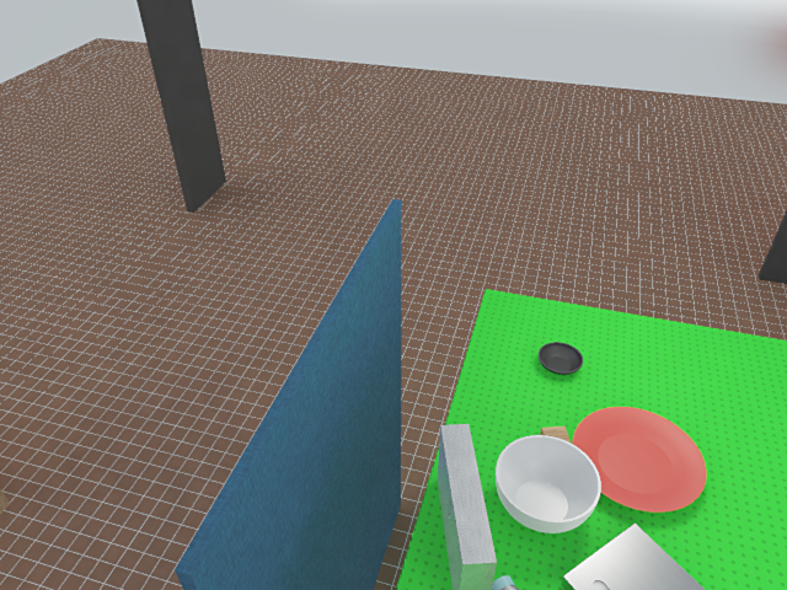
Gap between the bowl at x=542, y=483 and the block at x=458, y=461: 37 mm
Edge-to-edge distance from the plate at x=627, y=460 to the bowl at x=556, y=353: 93 mm
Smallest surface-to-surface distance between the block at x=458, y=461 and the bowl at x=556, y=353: 279 mm
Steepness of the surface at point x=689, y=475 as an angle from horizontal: 26 deg
